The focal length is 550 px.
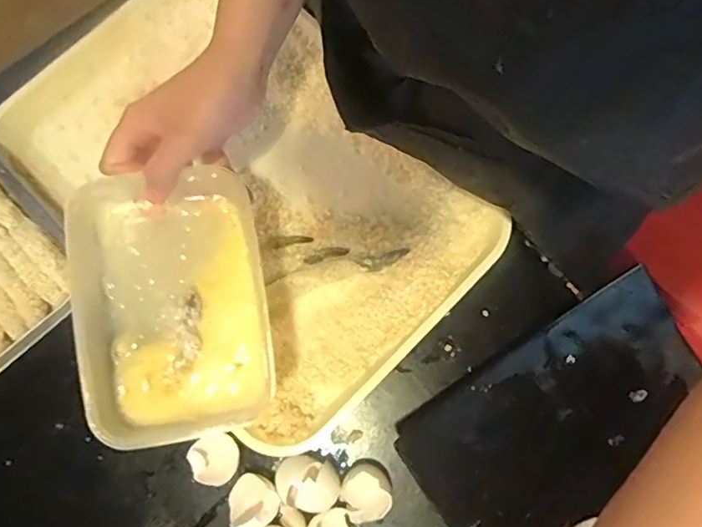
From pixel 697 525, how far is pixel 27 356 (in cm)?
47.5

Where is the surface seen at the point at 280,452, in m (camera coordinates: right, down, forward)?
(-0.057, 0.153, 0.450)

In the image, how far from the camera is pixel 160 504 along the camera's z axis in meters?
0.46

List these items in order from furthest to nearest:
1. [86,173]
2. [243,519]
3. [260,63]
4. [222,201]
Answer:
[86,173]
[243,519]
[222,201]
[260,63]

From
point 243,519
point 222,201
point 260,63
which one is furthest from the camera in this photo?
point 243,519

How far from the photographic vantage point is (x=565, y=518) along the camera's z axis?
0.44 meters

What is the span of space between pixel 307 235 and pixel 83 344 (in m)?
0.20

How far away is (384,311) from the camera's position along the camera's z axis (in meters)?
0.47

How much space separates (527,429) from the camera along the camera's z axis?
0.45 m

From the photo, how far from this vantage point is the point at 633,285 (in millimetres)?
443

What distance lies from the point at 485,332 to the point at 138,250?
0.962 ft

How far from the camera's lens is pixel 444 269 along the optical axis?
1.585 ft

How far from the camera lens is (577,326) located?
17.68 inches

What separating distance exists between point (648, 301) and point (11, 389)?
0.53 m

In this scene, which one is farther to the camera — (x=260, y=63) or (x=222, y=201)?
(x=222, y=201)

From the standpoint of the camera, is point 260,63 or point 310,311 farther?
point 310,311

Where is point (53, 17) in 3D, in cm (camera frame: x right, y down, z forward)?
(-88.0, -72.9, 161.4)

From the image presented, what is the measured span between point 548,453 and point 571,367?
73 millimetres

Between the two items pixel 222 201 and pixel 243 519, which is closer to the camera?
pixel 222 201

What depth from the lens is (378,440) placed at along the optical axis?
471 mm

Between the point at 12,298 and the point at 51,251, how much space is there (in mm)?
49

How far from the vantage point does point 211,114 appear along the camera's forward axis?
0.34 metres

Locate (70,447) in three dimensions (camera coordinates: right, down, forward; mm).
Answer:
(-239, 156, 475)
